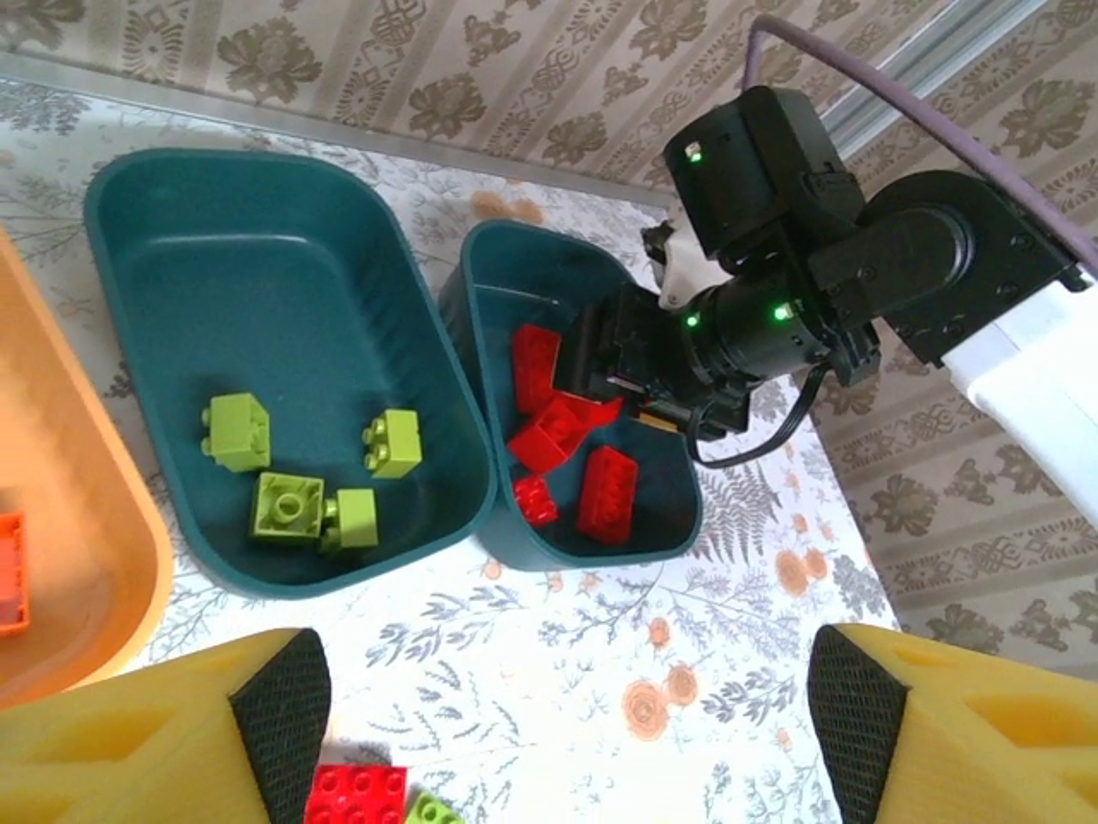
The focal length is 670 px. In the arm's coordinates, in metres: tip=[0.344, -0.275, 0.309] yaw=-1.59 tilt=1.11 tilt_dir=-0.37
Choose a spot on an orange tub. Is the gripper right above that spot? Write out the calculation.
Orange tub: at (93, 536)
Spot straight below the gripper: (201, 769)
Offset right in the image ~ -0.070 m
Offset up in the image ~ 0.093 m
Image right, in the arm's axes = (cos(yaw), sin(yaw)) = (cos(-1.59), sin(-1.59)) = (-0.019, -1.000)
Image up, in the arm's axes = (-sin(yaw), cos(yaw)) = (1.000, -0.019)
Move = offset right * image right + offset up * image up = -0.070 * (-0.019, -1.000) + 0.093 * (1.000, -0.019) = (0.094, 0.068) m
Target = tip + move = (0.344, -0.275) + (0.094, 0.068) = (0.438, -0.207) m
Distance to move = sqrt(0.094**2 + 0.068**2) = 0.116 m
Lined up (within 0.02 m)? 0.116 >= 0.02, so no
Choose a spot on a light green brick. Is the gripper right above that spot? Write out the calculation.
Light green brick: at (395, 454)
Spot straight below the gripper: (201, 769)
Offset right in the image ~ 0.059 m
Offset up in the image ~ 0.160 m
Image right, in the arm's axes = (cos(yaw), sin(yaw)) = (cos(-1.59), sin(-1.59)) = (-0.019, -1.000)
Image up, in the arm's axes = (-sin(yaw), cos(yaw)) = (1.000, -0.019)
Move = offset right * image right + offset up * image up = 0.059 * (-0.019, -1.000) + 0.160 * (1.000, -0.019) = (0.159, -0.062) m
Target = tip + move = (0.344, -0.275) + (0.159, -0.062) = (0.503, -0.337) m
Distance to move = sqrt(0.159**2 + (-0.062)**2) = 0.171 m
Lined up (within 0.02 m)? 0.171 >= 0.02, so no
